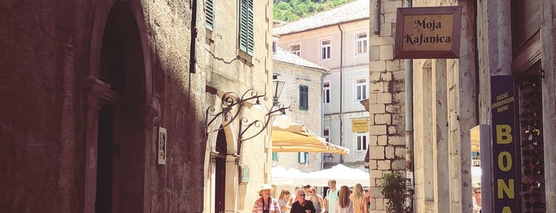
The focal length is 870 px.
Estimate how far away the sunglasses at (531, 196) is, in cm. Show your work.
Edge pixels: (522, 196), (540, 196)
True size ~ 10.6 cm
Size in the image = 540 - 522 = 18 px
Distance = focal length * true size / size in the image = 870 * 10.6 / 18 = 512.3 cm
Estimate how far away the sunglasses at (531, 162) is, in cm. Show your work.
Edge pixels: (521, 163), (542, 163)
True size ~ 11.9 cm
Size in the image = 542 - 521 = 21 px
Distance = focal length * true size / size in the image = 870 * 11.9 / 21 = 493.0 cm
